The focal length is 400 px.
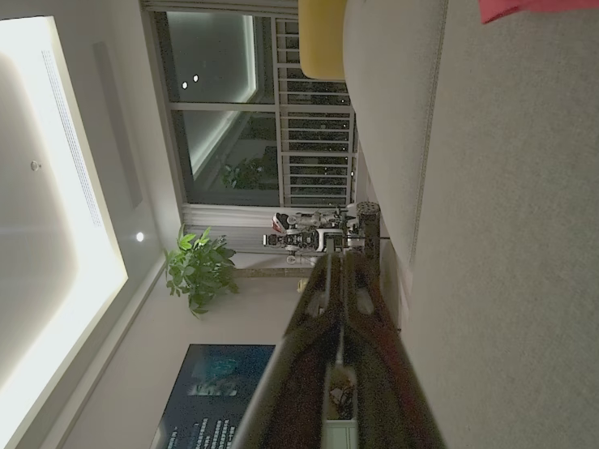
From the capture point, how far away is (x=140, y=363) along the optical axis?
3.35 m

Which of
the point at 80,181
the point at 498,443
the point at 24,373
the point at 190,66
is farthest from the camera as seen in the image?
the point at 190,66

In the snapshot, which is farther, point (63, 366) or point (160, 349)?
point (160, 349)

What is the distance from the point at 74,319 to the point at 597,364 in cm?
369.7

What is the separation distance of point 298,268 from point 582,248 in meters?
3.92

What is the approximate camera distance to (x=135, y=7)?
3562 millimetres

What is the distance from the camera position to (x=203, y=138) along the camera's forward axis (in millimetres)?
4425

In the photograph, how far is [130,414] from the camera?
2.96 metres

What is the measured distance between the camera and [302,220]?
11.571 feet

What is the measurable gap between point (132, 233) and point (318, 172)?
201.4 centimetres

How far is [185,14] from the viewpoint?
12.851 feet

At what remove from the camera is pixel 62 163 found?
123.27 inches

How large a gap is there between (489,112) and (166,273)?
14.267 ft

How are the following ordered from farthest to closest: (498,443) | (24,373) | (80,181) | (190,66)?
(190,66), (80,181), (24,373), (498,443)

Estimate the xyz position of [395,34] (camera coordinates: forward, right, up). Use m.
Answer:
(0.750, 0.184, 0.363)

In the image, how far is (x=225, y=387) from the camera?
10.020 feet

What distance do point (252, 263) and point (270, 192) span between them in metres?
0.93

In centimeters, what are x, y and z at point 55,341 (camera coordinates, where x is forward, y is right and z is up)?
(308.4, -180.3, -87.1)

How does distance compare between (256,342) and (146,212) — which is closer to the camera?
(256,342)

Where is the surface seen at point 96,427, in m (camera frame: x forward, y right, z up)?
(2.894, -1.431, -1.435)

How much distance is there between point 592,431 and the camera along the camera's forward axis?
0.16 m

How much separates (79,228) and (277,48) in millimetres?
2415

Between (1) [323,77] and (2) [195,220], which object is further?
(2) [195,220]
